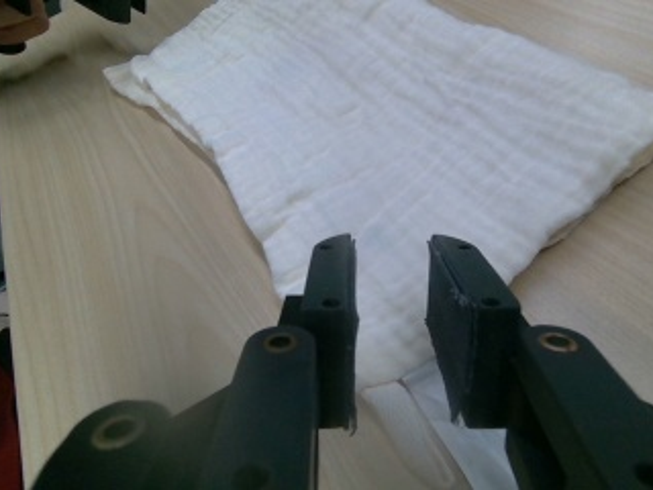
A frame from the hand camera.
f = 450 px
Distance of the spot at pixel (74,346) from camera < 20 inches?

Yes

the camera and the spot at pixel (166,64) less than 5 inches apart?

No

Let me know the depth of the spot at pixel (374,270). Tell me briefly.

About 6 inches.

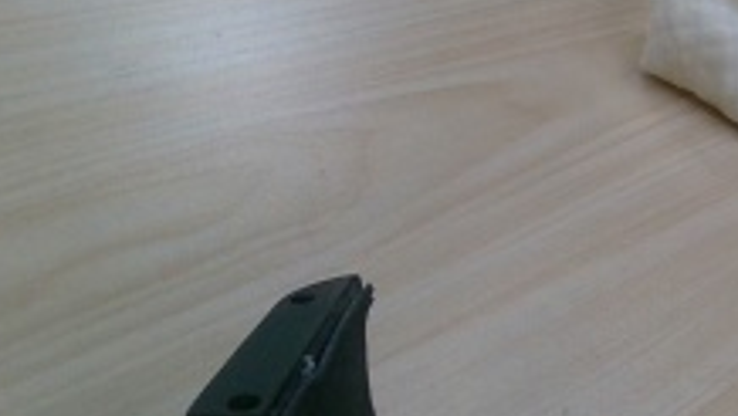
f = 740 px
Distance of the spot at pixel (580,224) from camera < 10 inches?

Yes

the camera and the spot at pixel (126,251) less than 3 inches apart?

No

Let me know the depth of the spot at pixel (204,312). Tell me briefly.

About 6 inches.

